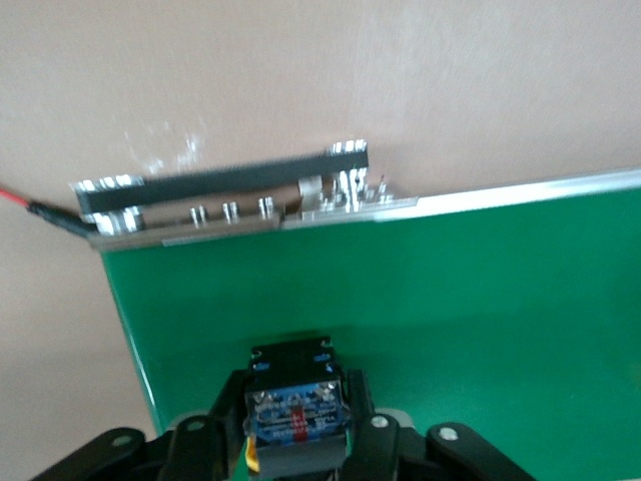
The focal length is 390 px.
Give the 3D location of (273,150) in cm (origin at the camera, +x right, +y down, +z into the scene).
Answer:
(-2.7, -5.2, 21.4)

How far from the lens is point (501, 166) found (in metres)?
0.219

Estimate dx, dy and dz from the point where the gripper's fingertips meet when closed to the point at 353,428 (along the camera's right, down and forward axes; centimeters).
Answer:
(2.0, -0.3, -3.9)

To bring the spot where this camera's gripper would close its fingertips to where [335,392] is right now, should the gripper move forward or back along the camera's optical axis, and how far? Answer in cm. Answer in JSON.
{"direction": "back", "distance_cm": 2.8}

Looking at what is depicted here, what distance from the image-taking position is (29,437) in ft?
0.870

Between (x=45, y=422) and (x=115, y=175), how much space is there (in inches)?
7.13

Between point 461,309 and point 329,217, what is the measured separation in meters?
0.070

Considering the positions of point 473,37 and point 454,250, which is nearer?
point 454,250

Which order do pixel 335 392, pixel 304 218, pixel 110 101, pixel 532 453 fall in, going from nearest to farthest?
pixel 335 392, pixel 304 218, pixel 532 453, pixel 110 101

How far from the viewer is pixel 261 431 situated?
132 mm

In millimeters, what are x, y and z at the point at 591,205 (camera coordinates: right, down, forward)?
(108, -16, 155)

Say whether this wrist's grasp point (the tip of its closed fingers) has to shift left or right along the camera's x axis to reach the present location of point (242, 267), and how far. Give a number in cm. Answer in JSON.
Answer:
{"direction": "left", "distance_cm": 2.3}

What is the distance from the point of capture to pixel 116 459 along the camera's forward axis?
0.099 metres

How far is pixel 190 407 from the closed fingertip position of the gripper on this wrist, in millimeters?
58

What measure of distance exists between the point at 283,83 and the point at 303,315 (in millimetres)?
122

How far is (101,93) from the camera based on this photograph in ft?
0.669

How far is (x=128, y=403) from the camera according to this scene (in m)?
0.259

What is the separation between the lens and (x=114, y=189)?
154mm

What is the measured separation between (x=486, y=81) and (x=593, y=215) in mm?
93

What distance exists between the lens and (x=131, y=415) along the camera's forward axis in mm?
262

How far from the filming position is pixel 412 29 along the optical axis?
0.198 metres

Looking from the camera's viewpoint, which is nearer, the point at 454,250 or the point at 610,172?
the point at 454,250

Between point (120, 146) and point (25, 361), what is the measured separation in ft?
0.514

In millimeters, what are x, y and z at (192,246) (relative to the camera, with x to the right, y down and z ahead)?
(-54, 0, 159)

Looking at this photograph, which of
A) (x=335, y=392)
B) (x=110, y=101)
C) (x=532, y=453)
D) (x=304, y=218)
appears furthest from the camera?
(x=110, y=101)

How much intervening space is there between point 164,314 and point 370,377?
9.5 centimetres

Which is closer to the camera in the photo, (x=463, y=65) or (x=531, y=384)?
(x=531, y=384)
